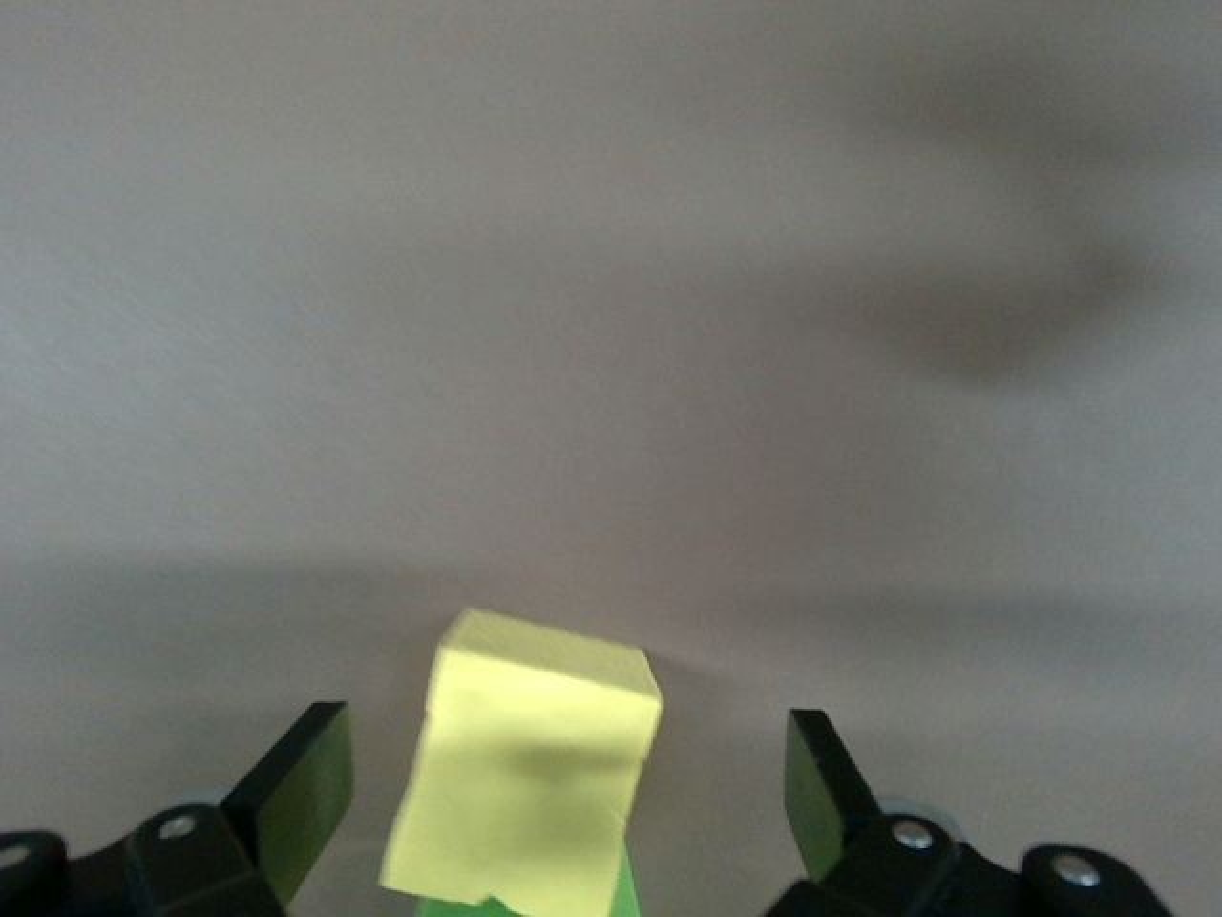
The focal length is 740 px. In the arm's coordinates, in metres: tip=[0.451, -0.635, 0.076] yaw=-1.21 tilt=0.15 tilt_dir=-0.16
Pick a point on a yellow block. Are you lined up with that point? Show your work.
Yellow block: at (541, 725)
Going straight down, the gripper lands at: (569, 714)
Error right in the image ≈ -0.007 m
Error up in the image ≈ -0.002 m
Image right, in the arm's axes = (cos(yaw), sin(yaw)) = (cos(-1.21), sin(-1.21)) = (0.353, -0.936)
Image up, in the arm's axes = (-sin(yaw), cos(yaw)) = (0.936, 0.353)
Move = error right × image right + error up × image up = -0.007 × (0.353, -0.936) + (-0.002) × (0.936, 0.353) = (-0.004, 0.006) m
Target = tip + move = (0.451, -0.635) + (-0.004, 0.006) = (0.447, -0.629) m
Length of the move = √((-0.004)² + 0.006²) = 0.007 m
Lined up (within 0.02 m)? 0.007 < 0.02, so yes
